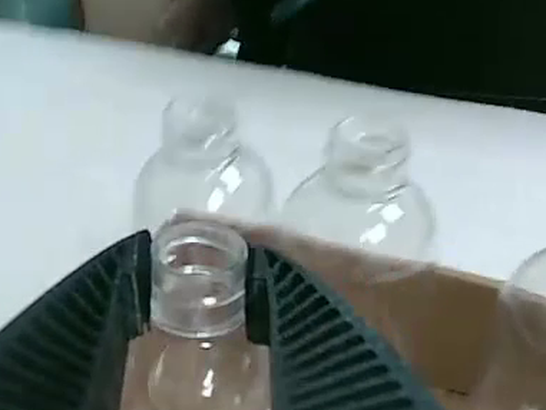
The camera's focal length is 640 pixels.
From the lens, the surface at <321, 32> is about 0.58 meters away.
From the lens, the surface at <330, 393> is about 0.09 meters away.
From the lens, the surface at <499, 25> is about 0.53 meters away.
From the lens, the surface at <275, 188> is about 0.35 meters away.
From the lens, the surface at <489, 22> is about 0.53 meters away.
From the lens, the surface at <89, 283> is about 0.12 meters away.
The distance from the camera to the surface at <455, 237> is 0.32 meters.
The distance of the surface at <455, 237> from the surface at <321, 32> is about 0.32 meters.
